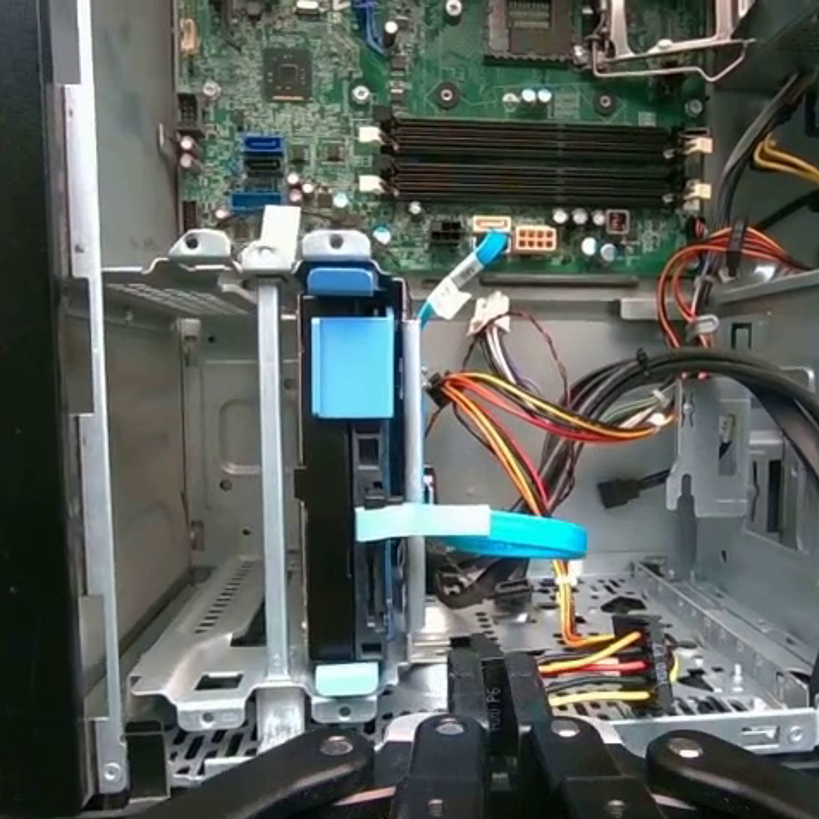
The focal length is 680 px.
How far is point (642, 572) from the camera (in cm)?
33.2
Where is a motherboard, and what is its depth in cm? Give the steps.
Position in the image: (427, 124)
Opposite edges: (179, 139), (689, 139)
Apparent size = 689 − 179 = 510 px
Actual size ≈ 22.6 cm
Distance from the camera = focal length × actual size ÷ apparent size = 680 × 22.6 ÷ 510 = 30.1 cm
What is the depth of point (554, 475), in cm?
27.8
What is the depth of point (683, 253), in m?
0.30
